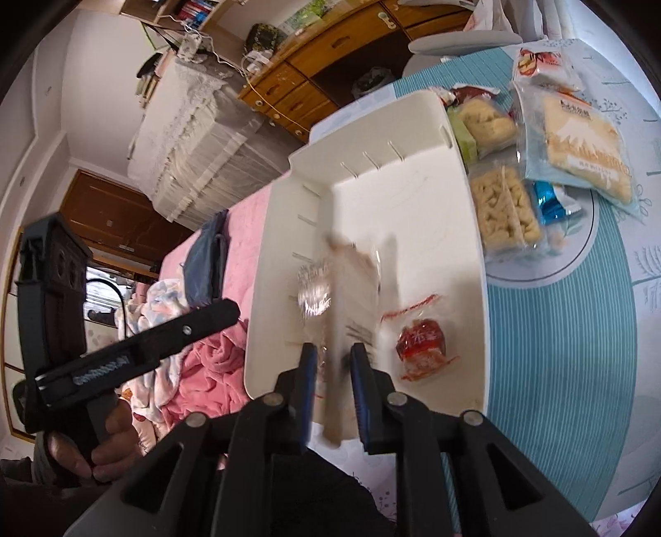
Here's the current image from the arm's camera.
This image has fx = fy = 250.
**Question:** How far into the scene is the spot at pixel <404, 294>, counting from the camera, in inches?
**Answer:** 10.2 in

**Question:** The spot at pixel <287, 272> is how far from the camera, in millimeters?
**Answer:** 330 mm

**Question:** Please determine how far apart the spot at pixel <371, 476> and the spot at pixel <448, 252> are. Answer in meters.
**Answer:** 0.262 m

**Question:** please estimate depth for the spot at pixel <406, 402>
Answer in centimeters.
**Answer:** 7.7 cm

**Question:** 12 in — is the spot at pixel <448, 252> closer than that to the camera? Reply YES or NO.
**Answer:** YES

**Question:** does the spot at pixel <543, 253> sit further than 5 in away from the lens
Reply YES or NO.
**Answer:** YES

